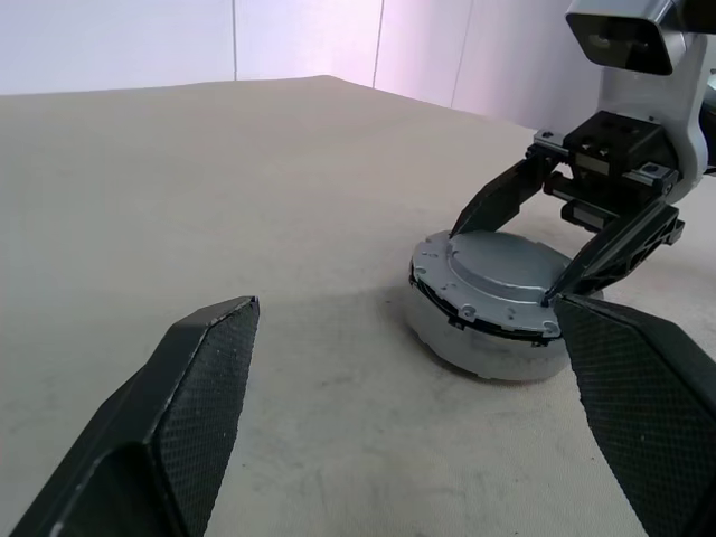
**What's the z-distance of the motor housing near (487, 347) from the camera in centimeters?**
19.2

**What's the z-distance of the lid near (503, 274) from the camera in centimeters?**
20.4

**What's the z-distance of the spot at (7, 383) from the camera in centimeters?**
17.5

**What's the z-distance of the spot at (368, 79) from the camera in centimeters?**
92.7

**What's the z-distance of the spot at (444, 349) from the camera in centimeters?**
20.5

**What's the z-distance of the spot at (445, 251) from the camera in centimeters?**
23.1

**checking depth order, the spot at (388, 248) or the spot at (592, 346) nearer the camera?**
spot at (592, 346)

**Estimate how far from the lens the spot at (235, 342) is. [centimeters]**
8.8

